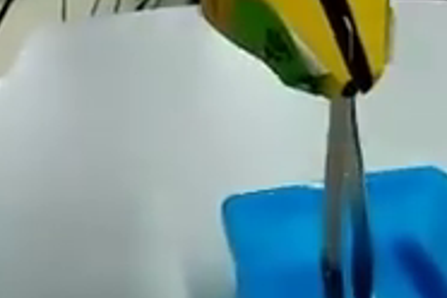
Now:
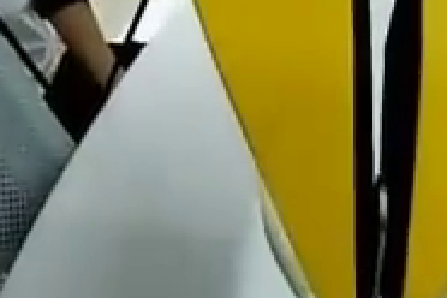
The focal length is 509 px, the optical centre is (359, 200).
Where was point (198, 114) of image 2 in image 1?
[7, 212]
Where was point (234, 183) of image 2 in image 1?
[40, 264]
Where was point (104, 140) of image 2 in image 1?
out of view
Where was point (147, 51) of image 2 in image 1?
out of view
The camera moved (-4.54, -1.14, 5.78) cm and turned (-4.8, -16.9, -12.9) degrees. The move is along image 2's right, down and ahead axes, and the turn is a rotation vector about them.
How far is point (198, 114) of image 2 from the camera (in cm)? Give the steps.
Same point in image 1: (7, 212)
Lens distortion: too large to triangulate
Depth ≈ 27.8 cm
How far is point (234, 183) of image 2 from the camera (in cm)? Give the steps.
Same point in image 1: (40, 264)
Lens distortion: too large to triangulate
Depth ≈ 23.8 cm
